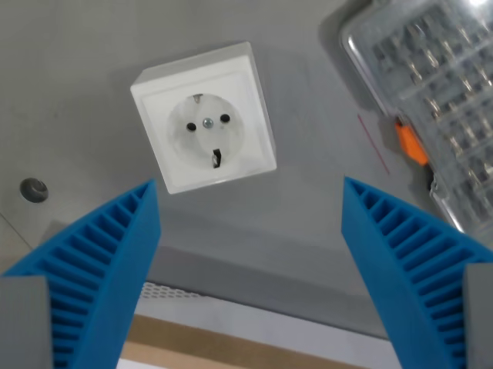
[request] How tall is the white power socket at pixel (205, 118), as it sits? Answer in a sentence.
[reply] As it sits, the white power socket at pixel (205, 118) is 50 mm tall.
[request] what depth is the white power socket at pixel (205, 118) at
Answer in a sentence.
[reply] From where the picture was taken, the white power socket at pixel (205, 118) is about 251 mm away.
